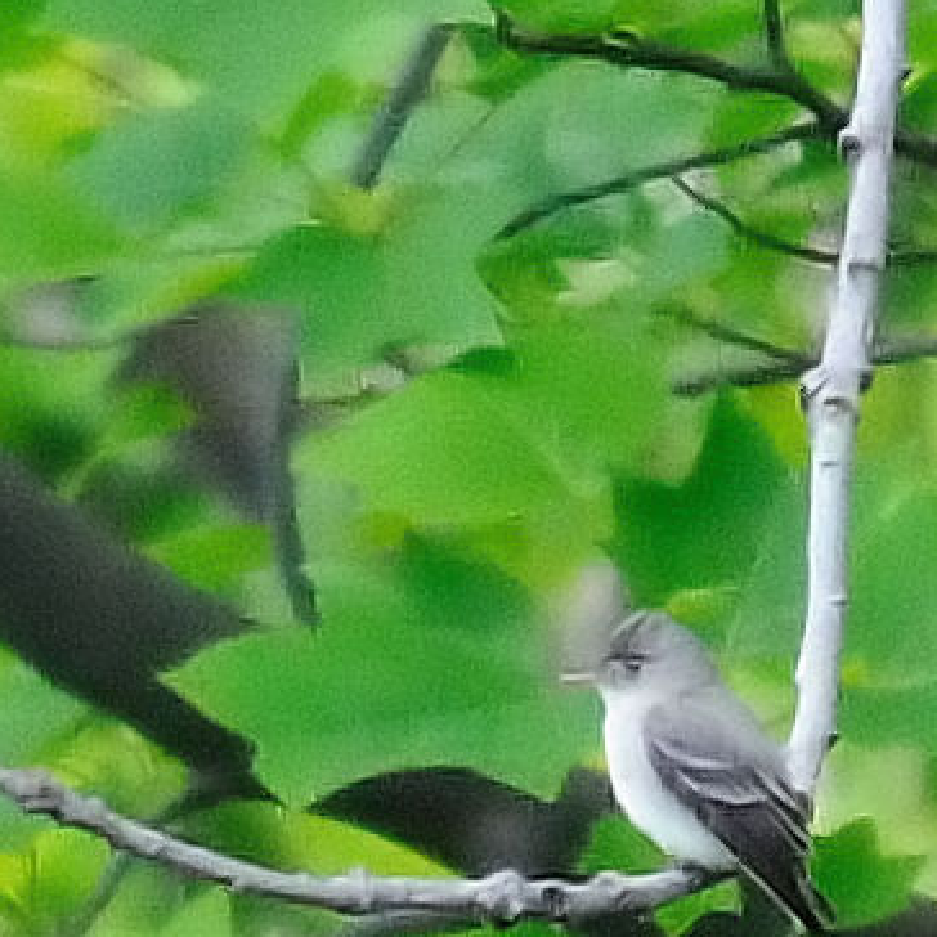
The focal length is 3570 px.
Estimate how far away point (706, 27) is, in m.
1.252
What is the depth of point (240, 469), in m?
1.543
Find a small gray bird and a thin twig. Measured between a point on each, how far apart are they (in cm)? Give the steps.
Small gray bird: at (701, 765), depth ~ 125.7 cm
Thin twig: at (904, 142), depth ~ 121.1 cm
Offset across the image ~ 22.3 cm
Depth offset = 125.7 - 121.1 = 4.6 cm
Distance = sqrt(offset across the image**2 + depth offset**2) = sqrt(22.3**2 + 4.6**2) = 22.8 cm
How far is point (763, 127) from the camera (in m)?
1.339
